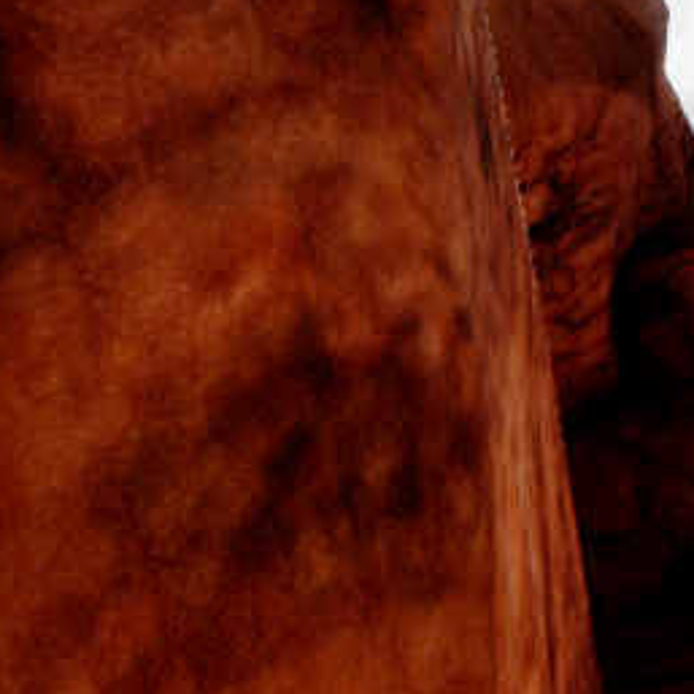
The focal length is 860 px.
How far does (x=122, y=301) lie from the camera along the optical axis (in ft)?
4.85

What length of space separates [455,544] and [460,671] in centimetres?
27

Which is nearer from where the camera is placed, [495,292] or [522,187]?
[495,292]

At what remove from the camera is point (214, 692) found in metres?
1.57

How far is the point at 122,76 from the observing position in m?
1.47

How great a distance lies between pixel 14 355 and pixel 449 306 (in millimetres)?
1170

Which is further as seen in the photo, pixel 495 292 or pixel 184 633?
pixel 495 292

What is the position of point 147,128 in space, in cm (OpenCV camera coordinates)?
(-36, -40, 150)

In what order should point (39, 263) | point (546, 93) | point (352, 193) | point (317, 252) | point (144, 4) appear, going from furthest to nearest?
point (546, 93)
point (352, 193)
point (317, 252)
point (144, 4)
point (39, 263)

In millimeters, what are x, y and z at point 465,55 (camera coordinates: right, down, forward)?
(383, -959, 2730)

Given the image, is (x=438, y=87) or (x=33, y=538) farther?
(x=438, y=87)

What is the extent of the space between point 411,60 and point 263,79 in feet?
2.16

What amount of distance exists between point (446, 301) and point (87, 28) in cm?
114

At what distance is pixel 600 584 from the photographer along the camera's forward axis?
32.2ft

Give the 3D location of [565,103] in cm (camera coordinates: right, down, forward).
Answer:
(268, -305, 1051)

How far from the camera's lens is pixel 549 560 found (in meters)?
4.22

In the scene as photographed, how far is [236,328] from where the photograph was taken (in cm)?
160

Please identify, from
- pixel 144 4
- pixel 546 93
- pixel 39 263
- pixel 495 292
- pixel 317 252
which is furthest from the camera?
pixel 546 93

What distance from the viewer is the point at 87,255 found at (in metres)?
1.44

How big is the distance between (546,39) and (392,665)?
9.95 meters

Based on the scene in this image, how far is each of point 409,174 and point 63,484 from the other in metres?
1.13

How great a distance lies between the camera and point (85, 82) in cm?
144

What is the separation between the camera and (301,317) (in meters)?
1.70
